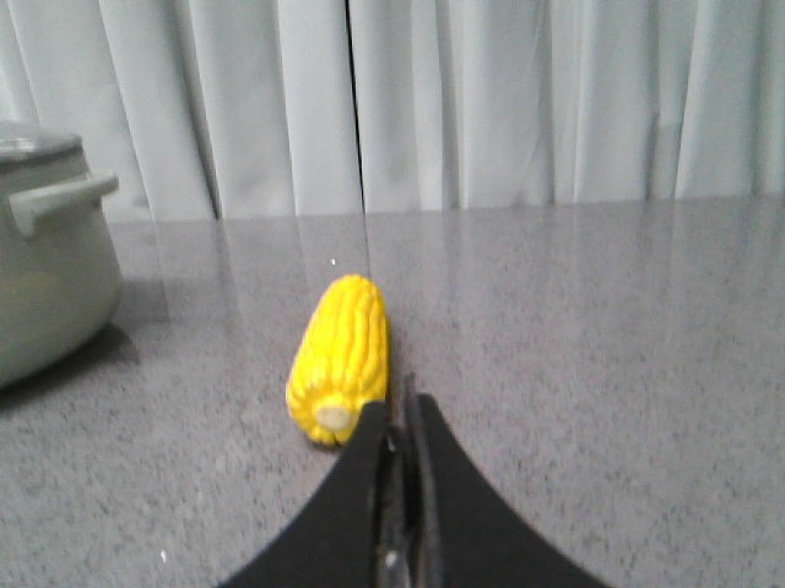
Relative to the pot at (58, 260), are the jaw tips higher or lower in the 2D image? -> In the 2D image, the jaw tips appear lower than the pot at (58, 260).
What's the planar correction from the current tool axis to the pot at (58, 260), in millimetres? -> Go 212 millimetres left and 51 millimetres down.
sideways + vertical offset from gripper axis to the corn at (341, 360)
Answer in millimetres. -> It's 28 millimetres left and 74 millimetres down.
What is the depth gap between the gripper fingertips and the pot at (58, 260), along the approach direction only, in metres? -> That'd be 0.262 metres.
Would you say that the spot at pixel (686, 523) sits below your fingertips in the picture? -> Yes.
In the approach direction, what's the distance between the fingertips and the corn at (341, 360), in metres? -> About 0.172 metres.
